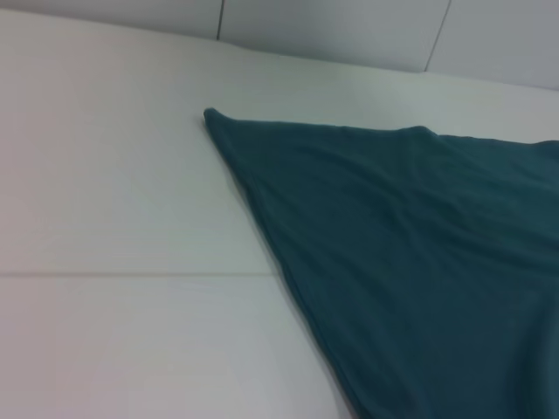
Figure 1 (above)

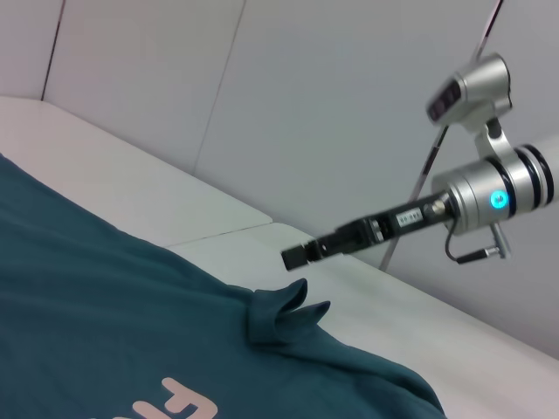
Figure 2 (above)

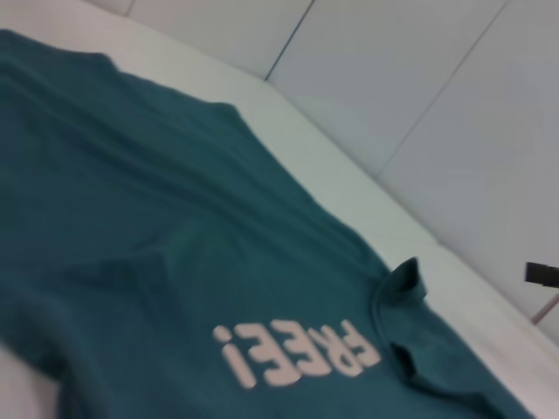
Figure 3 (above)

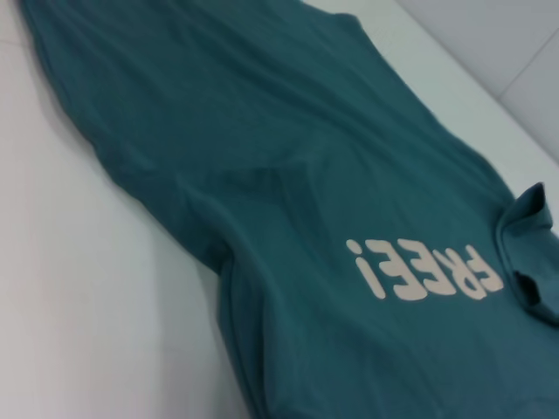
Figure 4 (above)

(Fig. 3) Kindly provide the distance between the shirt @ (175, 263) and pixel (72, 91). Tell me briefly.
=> The distance is about 262 mm.
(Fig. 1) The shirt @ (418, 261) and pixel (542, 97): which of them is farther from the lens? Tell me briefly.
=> Pixel (542, 97) lies farther out.
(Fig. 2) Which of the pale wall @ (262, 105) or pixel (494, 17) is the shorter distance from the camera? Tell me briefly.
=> Pixel (494, 17) sits closer.
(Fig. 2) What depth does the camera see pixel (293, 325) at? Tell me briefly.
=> Pixel (293, 325) sits about 525 mm away.
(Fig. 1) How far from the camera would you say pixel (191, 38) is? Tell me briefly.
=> 859 mm or so.
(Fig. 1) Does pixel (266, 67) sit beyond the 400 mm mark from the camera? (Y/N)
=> Y.
